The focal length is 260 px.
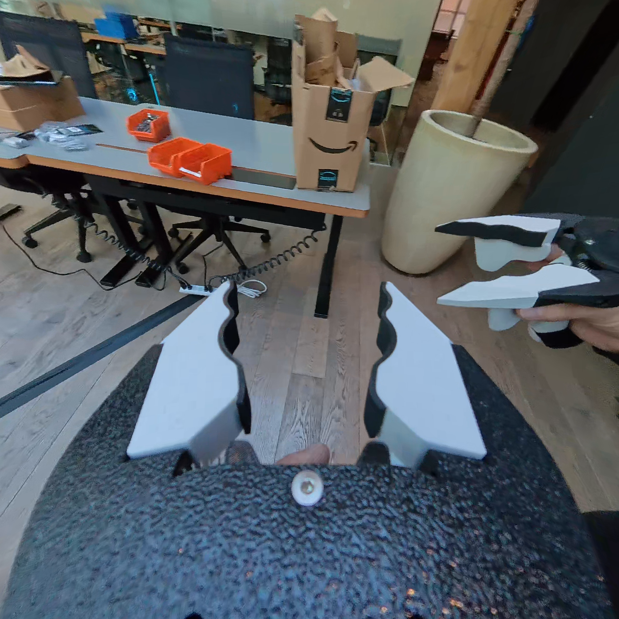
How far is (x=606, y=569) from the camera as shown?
25.5 centimetres

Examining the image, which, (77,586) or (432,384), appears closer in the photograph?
(77,586)

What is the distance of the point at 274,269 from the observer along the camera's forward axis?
1722 millimetres

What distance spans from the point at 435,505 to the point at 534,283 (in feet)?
0.701

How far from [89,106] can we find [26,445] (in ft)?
5.056

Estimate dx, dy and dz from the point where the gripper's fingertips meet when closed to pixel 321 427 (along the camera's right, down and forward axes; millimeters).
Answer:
(52, 519, 956)

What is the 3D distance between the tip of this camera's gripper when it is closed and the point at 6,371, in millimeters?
1663

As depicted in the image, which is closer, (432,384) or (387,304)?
(432,384)

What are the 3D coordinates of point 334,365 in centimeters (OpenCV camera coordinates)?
(12.6, 28.0, 130.8)

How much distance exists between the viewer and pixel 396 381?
0.077m

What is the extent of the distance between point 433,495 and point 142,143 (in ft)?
4.617

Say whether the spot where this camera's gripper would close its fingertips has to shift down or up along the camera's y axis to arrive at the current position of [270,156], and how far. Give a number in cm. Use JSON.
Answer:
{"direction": "up", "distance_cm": 62.3}

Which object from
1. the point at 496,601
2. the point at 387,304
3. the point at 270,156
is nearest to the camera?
the point at 496,601

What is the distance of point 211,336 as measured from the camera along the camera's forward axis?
0.307 feet

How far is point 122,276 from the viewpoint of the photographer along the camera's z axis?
1534mm

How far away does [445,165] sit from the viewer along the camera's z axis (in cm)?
122.7

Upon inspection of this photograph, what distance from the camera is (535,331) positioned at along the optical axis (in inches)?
10.18

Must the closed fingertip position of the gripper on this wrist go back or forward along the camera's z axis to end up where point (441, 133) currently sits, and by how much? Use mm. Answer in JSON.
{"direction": "forward", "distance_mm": 1028}

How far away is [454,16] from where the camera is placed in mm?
4089

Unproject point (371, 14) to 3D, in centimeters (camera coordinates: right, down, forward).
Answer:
(53.4, -254.2, 223.4)

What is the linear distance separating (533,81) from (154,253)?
21.669 ft

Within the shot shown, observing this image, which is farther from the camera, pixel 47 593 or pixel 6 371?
pixel 6 371

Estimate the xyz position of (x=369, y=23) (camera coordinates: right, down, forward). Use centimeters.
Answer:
(52.5, -251.1, 228.1)

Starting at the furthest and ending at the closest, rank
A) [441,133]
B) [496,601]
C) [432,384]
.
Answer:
[441,133] → [432,384] → [496,601]

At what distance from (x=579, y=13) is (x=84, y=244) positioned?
22.664 ft

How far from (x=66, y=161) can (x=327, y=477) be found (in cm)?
131.1

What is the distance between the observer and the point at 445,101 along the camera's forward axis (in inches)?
58.03
